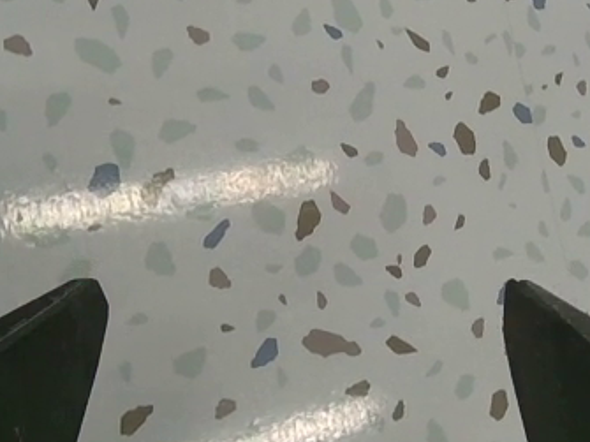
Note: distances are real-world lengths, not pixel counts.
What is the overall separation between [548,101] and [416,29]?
4.01 inches

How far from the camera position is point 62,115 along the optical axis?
0.951 ft

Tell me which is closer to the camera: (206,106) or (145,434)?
(145,434)

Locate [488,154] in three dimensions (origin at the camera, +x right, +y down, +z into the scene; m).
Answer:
(0.111, -0.038, 0.385)

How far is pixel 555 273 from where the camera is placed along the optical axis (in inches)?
15.54

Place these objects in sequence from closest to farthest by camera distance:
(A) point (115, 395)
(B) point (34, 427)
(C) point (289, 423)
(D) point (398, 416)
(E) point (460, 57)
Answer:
(B) point (34, 427) < (A) point (115, 395) < (C) point (289, 423) < (D) point (398, 416) < (E) point (460, 57)

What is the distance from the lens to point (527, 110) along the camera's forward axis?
1.319ft

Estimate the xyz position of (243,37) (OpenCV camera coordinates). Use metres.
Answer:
(-0.024, -0.089, 0.329)

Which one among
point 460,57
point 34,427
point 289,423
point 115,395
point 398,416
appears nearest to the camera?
point 34,427

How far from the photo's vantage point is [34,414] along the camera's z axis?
119 millimetres

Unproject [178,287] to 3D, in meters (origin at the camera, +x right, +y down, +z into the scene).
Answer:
(-0.050, 0.028, 0.302)

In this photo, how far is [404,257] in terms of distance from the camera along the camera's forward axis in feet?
1.16

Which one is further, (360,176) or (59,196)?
(360,176)

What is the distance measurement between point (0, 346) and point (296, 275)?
22.3cm

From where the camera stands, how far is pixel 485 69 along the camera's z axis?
392 millimetres

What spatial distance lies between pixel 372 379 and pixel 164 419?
0.10m

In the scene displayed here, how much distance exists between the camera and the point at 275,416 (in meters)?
0.31

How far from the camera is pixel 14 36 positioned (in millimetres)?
285

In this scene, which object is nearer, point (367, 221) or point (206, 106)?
point (206, 106)

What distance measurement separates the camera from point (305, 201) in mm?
332

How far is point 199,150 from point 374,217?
3.73 inches

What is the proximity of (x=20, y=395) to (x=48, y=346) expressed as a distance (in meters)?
0.01

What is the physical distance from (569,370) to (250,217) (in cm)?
22.5
